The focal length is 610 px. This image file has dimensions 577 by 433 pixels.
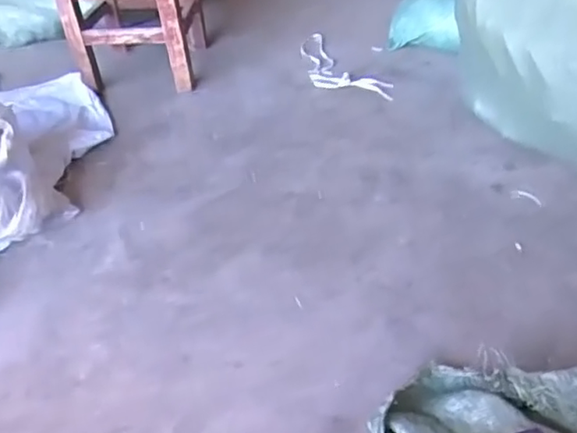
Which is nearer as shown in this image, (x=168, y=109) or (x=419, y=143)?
(x=419, y=143)

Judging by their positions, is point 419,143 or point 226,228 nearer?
point 226,228

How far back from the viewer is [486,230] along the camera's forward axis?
1.18m

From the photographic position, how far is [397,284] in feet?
3.61

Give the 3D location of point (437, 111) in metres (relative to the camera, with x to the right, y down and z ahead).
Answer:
(0.373, -0.264, 1.535)

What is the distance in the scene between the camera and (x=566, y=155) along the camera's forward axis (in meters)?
1.20

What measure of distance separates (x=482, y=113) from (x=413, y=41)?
459 mm

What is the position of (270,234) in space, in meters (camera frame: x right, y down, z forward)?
(-0.035, 0.036, 1.238)

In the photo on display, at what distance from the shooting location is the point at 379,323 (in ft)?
3.40

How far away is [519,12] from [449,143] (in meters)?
0.41

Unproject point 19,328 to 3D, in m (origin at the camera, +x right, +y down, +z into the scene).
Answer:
(-0.480, 0.201, 1.103)

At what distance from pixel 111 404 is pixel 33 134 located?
2.988 feet

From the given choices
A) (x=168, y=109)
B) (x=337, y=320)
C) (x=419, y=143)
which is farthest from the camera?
(x=168, y=109)

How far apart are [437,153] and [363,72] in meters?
0.39

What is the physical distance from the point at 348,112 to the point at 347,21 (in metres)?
0.62

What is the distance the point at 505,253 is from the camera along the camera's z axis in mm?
1145

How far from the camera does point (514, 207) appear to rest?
121.4cm

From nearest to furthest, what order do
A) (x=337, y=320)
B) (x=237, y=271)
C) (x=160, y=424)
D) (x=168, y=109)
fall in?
(x=160, y=424) → (x=337, y=320) → (x=237, y=271) → (x=168, y=109)

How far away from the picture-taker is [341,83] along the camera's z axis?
166.3 cm

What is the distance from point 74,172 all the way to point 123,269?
0.39m

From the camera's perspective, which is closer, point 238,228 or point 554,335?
point 554,335

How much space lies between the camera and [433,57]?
1664 mm

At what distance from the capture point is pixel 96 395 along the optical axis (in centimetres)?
99.0
